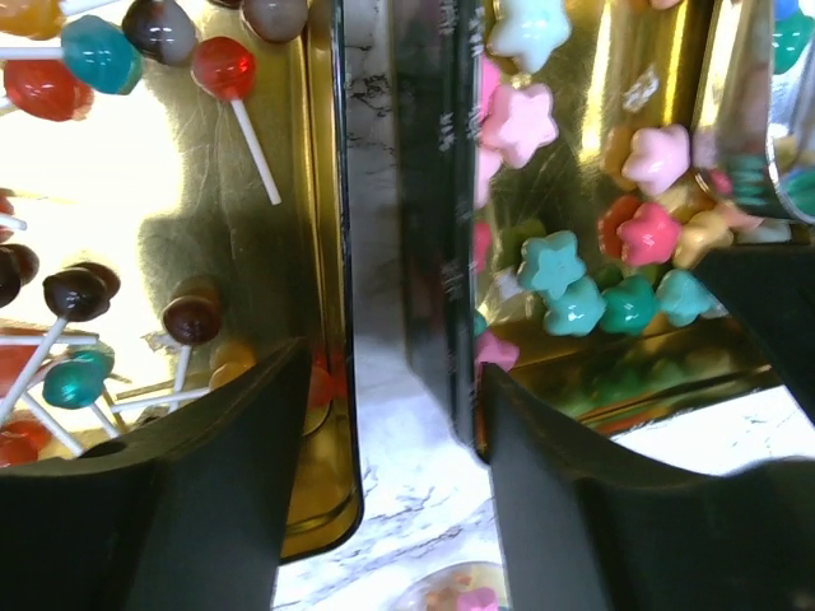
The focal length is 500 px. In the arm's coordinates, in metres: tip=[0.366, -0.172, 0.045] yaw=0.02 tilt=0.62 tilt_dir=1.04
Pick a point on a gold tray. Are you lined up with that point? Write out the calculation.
Gold tray: at (145, 187)
Going straight down, the gripper lands at: (365, 339)
Offset right in the picture ≈ -0.060 m
Offset up in the picture ≈ 0.055 m
Picture right, in the arm's axes = (cos(yaw), sin(yaw)) = (cos(0.02), sin(0.02)) = (1.000, 0.020)
Picture up, in the arm's axes = (-sin(yaw), cos(yaw)) = (-0.020, 1.000)
Move = offset right * picture right + offset up * picture up = -0.060 * (1.000, 0.020) + 0.055 * (-0.020, 1.000) = (-0.061, 0.054) m
New position = tip + move = (0.366, -0.172) + (-0.061, 0.054) = (0.305, -0.118) m
Distance to move = sqrt((-0.061)^2 + 0.054^2) = 0.081 m
Lined up (within 0.02 m)? 0.081 >= 0.02, so no
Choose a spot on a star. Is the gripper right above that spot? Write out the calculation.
Star: at (518, 126)
Going straight down, the gripper lands at: (365, 339)
Offset right in the picture ≈ 0.044 m
Offset up in the picture ≈ 0.069 m
Picture right, in the arm's axes = (cos(yaw), sin(yaw)) = (cos(0.02), sin(0.02)) = (1.000, 0.020)
Picture up, in the arm's axes = (-sin(yaw), cos(yaw)) = (-0.020, 1.000)
Move = offset right * picture right + offset up * picture up = 0.044 * (1.000, 0.020) + 0.069 * (-0.020, 1.000) = (0.043, 0.070) m
New position = tip + move = (0.366, -0.172) + (0.043, 0.070) = (0.409, -0.102) m
Distance to move = sqrt(0.043^2 + 0.070^2) = 0.082 m
Lined up (within 0.02 m)? 0.082 >= 0.02, so no
